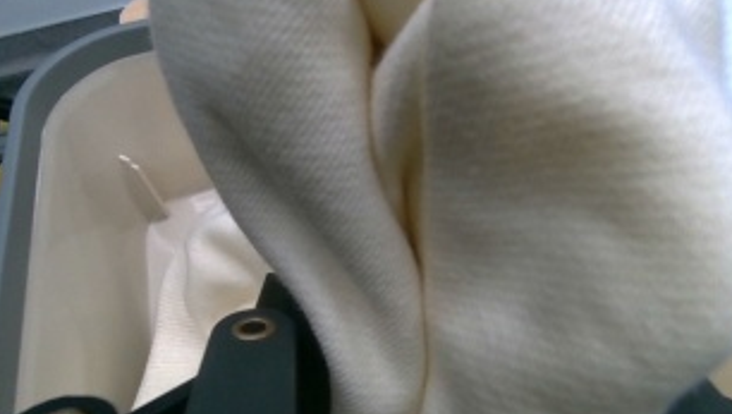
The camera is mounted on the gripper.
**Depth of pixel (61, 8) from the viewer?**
1270 millimetres

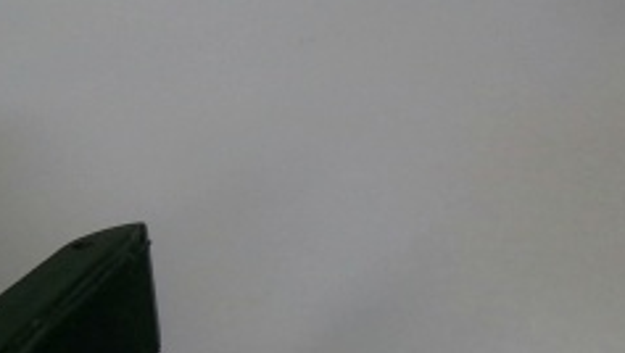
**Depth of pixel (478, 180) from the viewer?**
250 millimetres

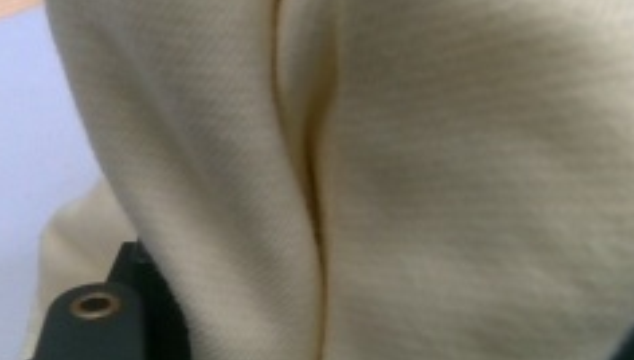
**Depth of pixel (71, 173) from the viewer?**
254 millimetres

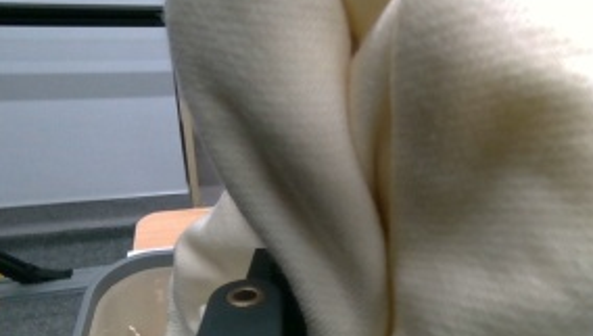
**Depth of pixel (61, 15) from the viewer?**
995 millimetres

